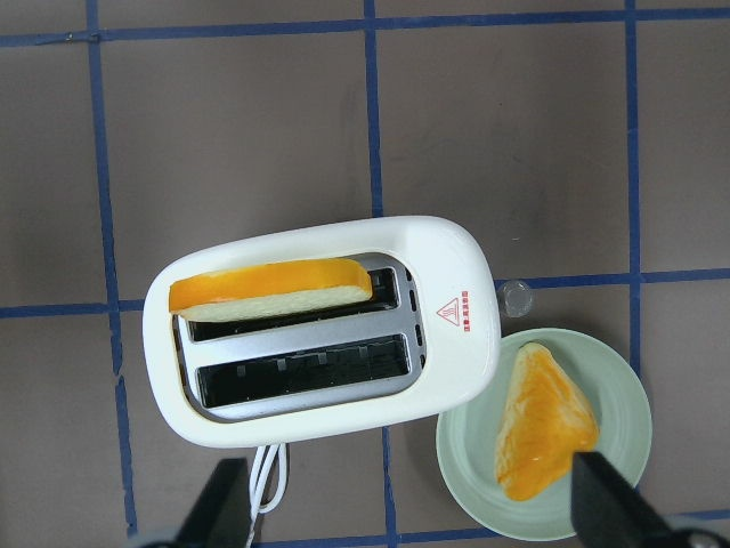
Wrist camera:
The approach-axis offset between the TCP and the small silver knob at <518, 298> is 19 cm.
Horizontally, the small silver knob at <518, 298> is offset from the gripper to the right.
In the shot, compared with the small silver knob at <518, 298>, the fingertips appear lower.
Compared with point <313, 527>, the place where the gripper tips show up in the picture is higher.
